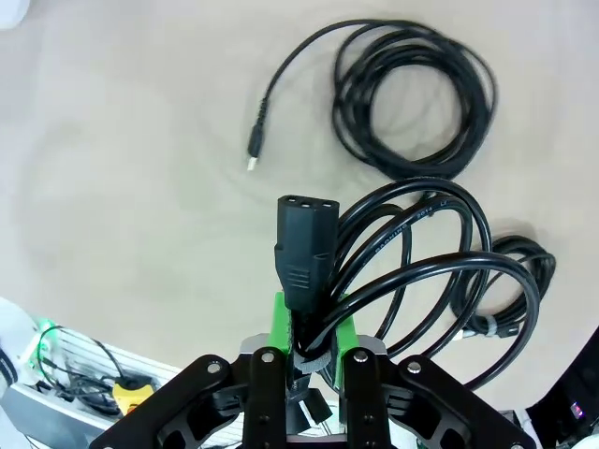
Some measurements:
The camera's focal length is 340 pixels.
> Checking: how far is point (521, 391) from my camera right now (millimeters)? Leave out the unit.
417
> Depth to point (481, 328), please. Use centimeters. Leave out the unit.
33.3
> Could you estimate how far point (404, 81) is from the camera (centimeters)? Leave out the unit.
24.6
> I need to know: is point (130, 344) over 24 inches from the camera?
no
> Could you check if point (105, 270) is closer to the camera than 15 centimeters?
no
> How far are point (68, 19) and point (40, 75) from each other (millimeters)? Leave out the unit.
61
